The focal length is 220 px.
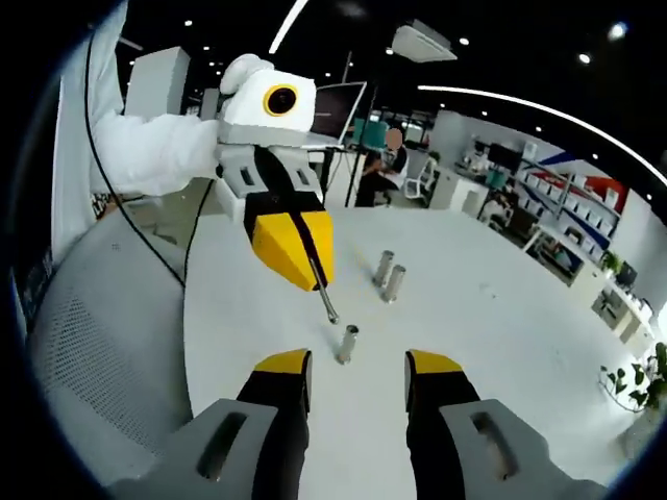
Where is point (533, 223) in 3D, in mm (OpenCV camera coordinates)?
(3821, -644, 3323)

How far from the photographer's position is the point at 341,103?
0.659 metres

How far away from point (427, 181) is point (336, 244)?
3474 millimetres

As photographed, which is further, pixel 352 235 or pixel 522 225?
pixel 522 225

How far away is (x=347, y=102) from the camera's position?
63.4 centimetres

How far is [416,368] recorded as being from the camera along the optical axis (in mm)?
87

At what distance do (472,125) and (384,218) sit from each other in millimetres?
5552

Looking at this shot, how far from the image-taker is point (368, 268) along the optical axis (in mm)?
436

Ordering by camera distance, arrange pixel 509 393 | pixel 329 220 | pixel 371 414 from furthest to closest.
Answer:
pixel 509 393 > pixel 371 414 > pixel 329 220

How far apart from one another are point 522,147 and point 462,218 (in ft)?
16.657

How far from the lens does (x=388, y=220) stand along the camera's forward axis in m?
0.684

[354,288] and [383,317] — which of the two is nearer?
[383,317]

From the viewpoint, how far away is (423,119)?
15.395 ft

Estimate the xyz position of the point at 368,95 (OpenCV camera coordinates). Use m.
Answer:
(0.193, -1.482, 1.656)

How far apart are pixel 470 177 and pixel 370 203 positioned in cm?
281.6

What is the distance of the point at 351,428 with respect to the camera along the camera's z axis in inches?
6.94

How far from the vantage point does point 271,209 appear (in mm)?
123

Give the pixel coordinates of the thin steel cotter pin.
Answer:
[325, 301]
